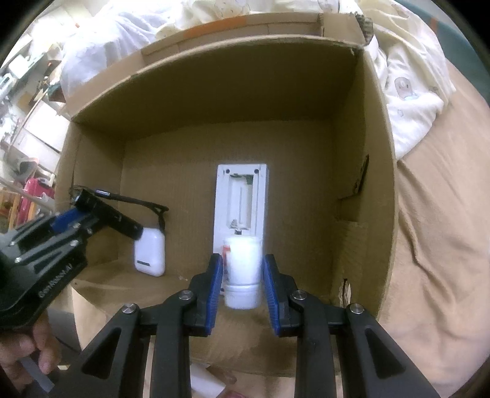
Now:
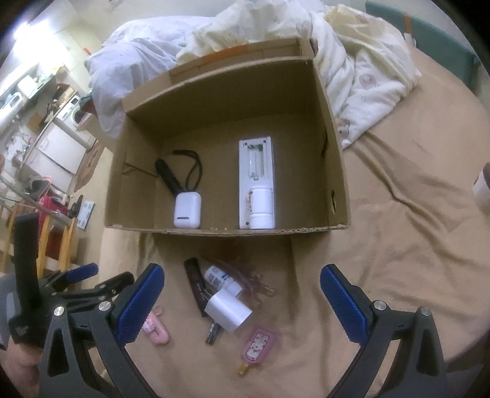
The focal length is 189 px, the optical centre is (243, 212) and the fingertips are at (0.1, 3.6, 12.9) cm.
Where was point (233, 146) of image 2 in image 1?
[212, 167]
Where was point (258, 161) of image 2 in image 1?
[245, 200]
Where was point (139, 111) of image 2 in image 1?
[90, 112]
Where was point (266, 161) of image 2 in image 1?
[256, 203]
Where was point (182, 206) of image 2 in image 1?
[142, 251]
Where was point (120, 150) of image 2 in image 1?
[63, 173]
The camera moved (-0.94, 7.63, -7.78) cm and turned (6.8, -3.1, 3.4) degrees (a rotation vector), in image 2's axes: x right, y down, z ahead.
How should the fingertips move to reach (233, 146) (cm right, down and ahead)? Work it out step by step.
In image 1: (212, 167)
Lens distortion: small
Corrected for the turn = (212, 167) rotated by (-6.8, 3.1, -3.4) degrees = (221, 192)
Shift in y = 192 - 146 = 46 px
Pixels from centre = 192 - 212 = -20 px
Depth = (focal length × move down - pixels from centre × move ahead) / shift = (189 × 7.63 - (-20) × (-7.78)) / 46 = (1442.07 - 155.6) / 46 = 1286.47 / 46 = 28.0 cm
Right of the camera ≈ -1.6 cm
Down from the camera ≈ -10.3 cm
Offset = (right, down, depth) - fingertips = (-1.6, -10.3, 28.0) - (0.1, 3.6, 12.9) = (-1.7, -13.9, 15.1) cm
Between the fingers? no
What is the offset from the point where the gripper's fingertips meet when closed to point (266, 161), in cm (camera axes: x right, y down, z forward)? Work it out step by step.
In image 1: (256, 203)
Lens distortion: small
Corrected for the turn = (256, 203) rotated by (-6.8, 3.1, -3.4) degrees = (266, 224)
Shift in y = 224 - 161 = 63 px
Pixels from centre = 224 - 212 = 12 px
Depth = (focal length × move down - pixels from centre × move ahead) / shift = (189 × 7.63 - 12 × (-7.78)) / 63 = (1442.07 - (-93.36)) / 63 = 1535.43 / 63 = 24.4 cm
Right of the camera ≈ 3.0 cm
Down from the camera ≈ -6.8 cm
Offset = (right, down, depth) - fingertips = (3.0, -6.8, 24.4) - (0.1, 3.6, 12.9) = (2.9, -10.4, 11.5) cm
Between the fingers? no
